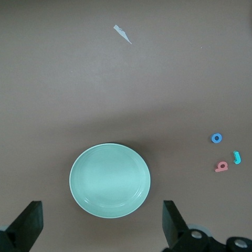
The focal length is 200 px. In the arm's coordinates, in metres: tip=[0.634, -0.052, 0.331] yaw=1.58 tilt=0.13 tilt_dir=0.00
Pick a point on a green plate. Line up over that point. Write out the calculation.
Green plate: pixel (109, 180)
Where the gripper would land: (111, 124)
Gap right in the picture: about -0.009 m
Gap up in the picture: about -0.144 m
Picture right, in the arm's axes = (cos(yaw), sin(yaw)) = (cos(1.58), sin(1.58)) = (-0.009, 1.000)
Picture up, in the arm's axes = (-sin(yaw), cos(yaw)) = (-1.000, -0.009)
Move = gap right * picture right + gap up * picture up = -0.009 * (-0.009, 1.000) + (-0.144) * (-1.000, -0.009) = (0.144, -0.008) m
New position = tip + move = (0.634, -0.052) + (0.144, -0.008) = (0.778, -0.060) m
Distance to move = sqrt(0.144^2 + (-0.008)^2) = 0.144 m
Lined up to begin with (within 0.02 m)? 0.144 >= 0.02, so no
